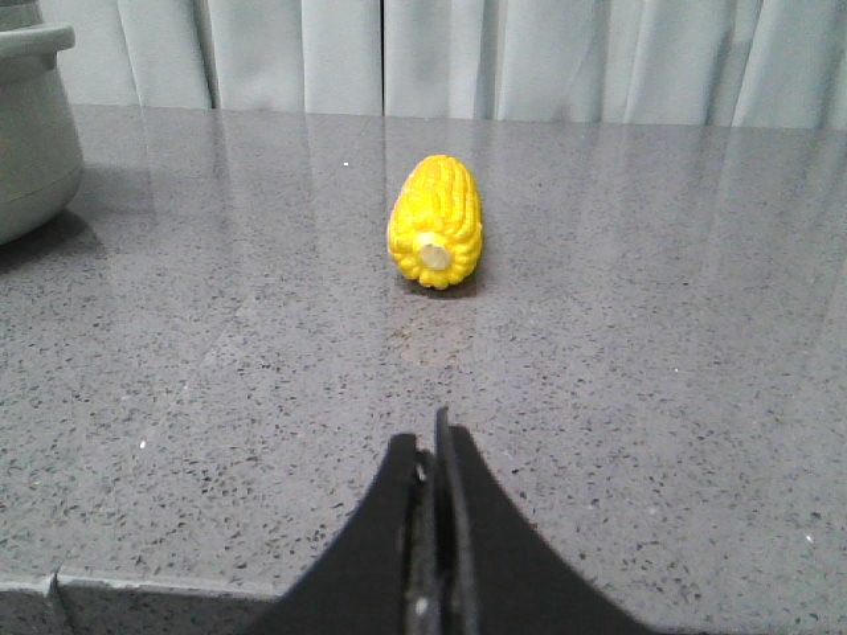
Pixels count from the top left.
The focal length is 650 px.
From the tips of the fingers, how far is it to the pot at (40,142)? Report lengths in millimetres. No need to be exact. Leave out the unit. 356
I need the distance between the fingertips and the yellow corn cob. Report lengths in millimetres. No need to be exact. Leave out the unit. 224
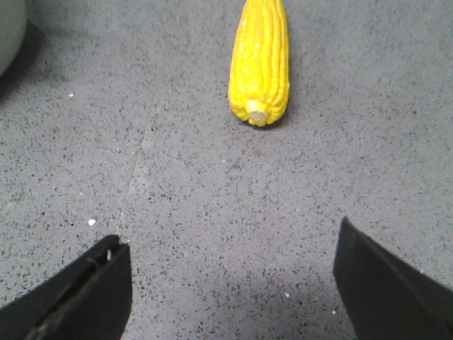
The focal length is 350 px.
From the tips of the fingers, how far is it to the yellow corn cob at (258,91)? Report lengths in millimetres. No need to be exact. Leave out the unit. 183
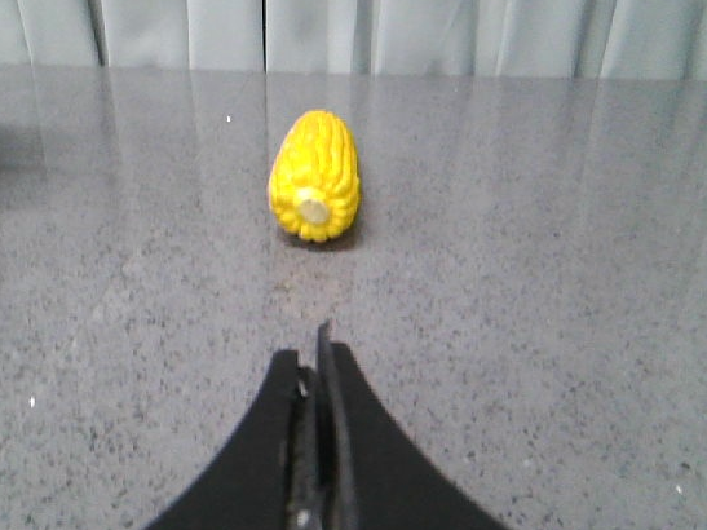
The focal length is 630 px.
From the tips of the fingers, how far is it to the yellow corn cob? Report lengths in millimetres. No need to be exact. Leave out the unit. 226
